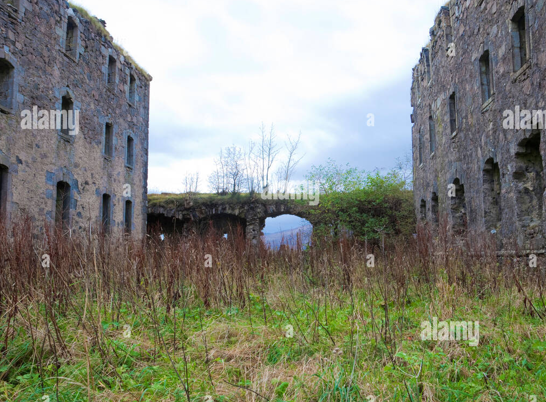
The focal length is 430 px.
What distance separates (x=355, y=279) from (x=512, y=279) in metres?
2.18

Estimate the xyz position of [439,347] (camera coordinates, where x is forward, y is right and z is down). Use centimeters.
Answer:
(367, 146, 129)

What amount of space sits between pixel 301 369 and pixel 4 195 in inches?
430

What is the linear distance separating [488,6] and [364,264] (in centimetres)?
785

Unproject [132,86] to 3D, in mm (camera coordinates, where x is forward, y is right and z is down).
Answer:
(19783, -6318, -5135)

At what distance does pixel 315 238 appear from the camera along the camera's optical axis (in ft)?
27.0

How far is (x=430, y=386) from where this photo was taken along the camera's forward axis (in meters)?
2.83

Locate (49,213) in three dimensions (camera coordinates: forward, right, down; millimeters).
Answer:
(13000, -6623, 377)

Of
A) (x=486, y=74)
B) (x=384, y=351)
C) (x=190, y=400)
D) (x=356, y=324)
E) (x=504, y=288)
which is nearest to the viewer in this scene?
(x=190, y=400)

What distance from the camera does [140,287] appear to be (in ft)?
18.1

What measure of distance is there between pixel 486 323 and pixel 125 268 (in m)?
4.31

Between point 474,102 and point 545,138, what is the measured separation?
3.88 metres

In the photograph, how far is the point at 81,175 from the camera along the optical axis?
15.0m

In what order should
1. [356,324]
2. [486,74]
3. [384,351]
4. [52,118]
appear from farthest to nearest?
1. [52,118]
2. [486,74]
3. [356,324]
4. [384,351]

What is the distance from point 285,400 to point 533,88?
799 centimetres

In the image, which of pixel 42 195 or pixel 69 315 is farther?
pixel 42 195

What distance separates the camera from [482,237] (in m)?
7.36

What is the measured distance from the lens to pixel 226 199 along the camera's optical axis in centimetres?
2139

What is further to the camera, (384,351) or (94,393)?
(384,351)

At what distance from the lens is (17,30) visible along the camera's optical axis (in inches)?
475

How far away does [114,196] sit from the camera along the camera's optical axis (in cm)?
1747

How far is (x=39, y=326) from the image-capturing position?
3.93 m

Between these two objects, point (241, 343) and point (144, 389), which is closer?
point (144, 389)
